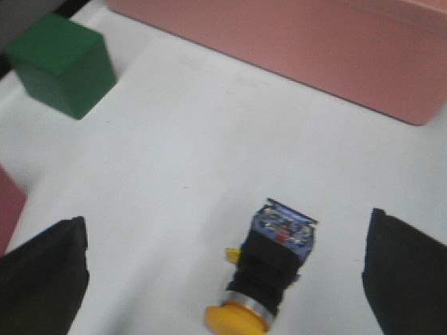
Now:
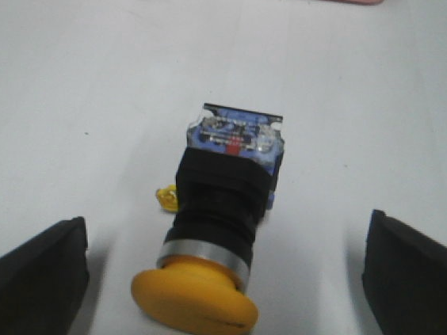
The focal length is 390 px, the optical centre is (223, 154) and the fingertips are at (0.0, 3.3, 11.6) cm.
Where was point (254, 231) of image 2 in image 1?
[282, 295]
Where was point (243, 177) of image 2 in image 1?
[283, 260]
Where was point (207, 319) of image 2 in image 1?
out of view
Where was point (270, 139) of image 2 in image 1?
[306, 237]
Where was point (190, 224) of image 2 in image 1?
[244, 284]
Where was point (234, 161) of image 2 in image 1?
[279, 248]
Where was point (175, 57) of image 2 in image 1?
[254, 139]
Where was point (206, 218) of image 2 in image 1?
[254, 282]
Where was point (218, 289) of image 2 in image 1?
[252, 329]
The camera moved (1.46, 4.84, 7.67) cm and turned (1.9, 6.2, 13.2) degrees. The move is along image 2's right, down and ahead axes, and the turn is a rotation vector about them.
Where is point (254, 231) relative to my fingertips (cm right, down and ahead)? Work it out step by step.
Same point in image 1: (282, 295)
Lens distortion: small
With the camera's turn undone = (282, 295) rotated by (-1.9, -6.2, -13.2) degrees = (272, 295)
Shift in y = 295 - 231 = 64 px
Pixels from centre = 295 - 154 = 141 px
Depth = (focal length * move down - pixels from centre * move ahead) / shift = (390 * 4.84 - 141 * 7.67) / 64 = (1887.6 - 1081.47) / 64 = 806.13 / 64 = 12.6 cm
Right of the camera = (x - centre x) * depth / focal length = (254 - 223) * 12.6 / 390 = 1.0 cm
Down from the camera = (y - centre y) * depth / focal length = (231 - 154) * 12.6 / 390 = 2.5 cm
From the fingertips = (right, down, depth) - fingertips = (1.0, 2.5, 12.6) - (0.0, 3.3, 11.6) = (1.0, -0.8, 1.0) cm
If I closed now, would that point be between the fingertips? maybe
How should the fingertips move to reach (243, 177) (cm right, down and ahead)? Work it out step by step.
Same point in image 1: (283, 260)
Lens distortion: small
With the camera's turn undone = (283, 260) rotated by (-1.9, -6.2, -13.2) degrees = (265, 261)
Shift in y = 261 - 177 = 84 px
Pixels from centre = 261 - 154 = 107 px
Depth = (focal length * move down - pixels from centre * move ahead) / shift = (390 * 4.84 - 107 * 7.67) / 84 = (1887.6 - 820.69) / 84 = 1066.91 / 84 = 12.7 cm
Right of the camera = (x - centre x) * depth / focal length = (243 - 223) * 12.7 / 390 = 0.7 cm
Down from the camera = (y - centre y) * depth / focal length = (177 - 154) * 12.7 / 390 = 0.7 cm
From the fingertips = (right, down, depth) - fingertips = (0.7, 0.7, 12.7) - (0.0, 3.3, 11.6) = (0.7, -2.6, 1.1) cm
If I closed now, would that point be between the fingertips? no
